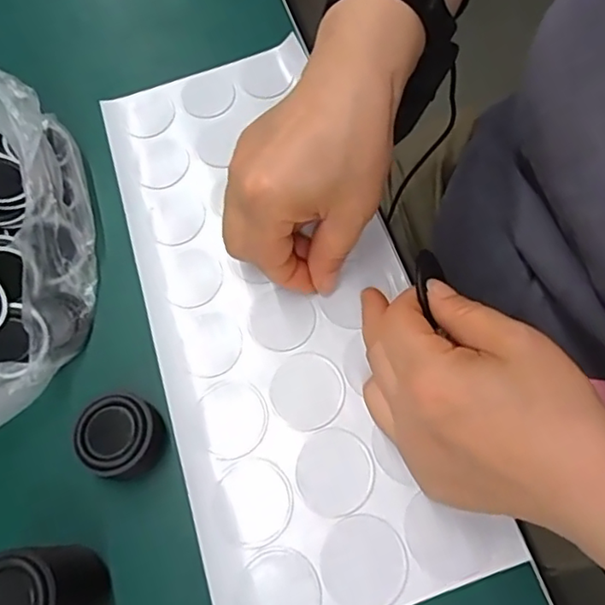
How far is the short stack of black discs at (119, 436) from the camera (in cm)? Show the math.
Opposite edges: (73, 436), (166, 436)
Real span ≈ 4.6 cm
Span in the image = 166 - 73 = 93 px
Focal length ≈ 590 px
Distance = focal length · real span / span in the image = 590 · 4.6 / 93 = 29.2 cm
